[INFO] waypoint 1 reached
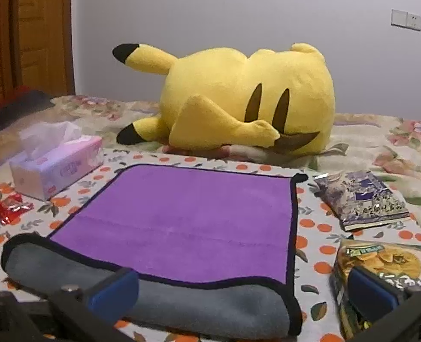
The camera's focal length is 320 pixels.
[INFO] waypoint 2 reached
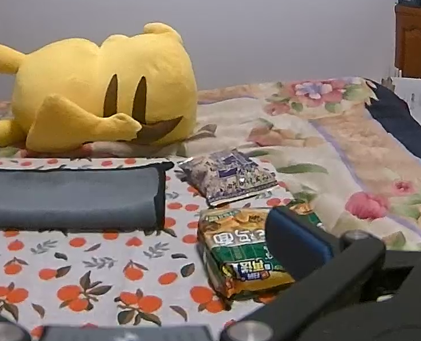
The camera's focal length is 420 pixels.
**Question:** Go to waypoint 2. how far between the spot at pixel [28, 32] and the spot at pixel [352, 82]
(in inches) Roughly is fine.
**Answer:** 57

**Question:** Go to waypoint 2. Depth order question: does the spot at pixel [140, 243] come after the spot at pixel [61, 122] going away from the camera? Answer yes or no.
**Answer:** no

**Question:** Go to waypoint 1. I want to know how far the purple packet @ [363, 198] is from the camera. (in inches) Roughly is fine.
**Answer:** 16

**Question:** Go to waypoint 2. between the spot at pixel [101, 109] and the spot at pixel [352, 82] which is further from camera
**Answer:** spot at pixel [352, 82]

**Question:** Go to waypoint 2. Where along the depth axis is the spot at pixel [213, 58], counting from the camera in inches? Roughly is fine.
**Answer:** 74

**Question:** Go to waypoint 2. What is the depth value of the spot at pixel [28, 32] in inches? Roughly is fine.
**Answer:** 69

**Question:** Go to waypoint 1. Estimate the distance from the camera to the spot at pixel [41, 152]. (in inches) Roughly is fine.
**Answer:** 18

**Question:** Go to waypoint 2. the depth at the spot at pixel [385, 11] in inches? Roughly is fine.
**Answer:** 73

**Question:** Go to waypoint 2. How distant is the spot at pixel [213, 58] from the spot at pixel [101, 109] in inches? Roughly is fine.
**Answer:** 46

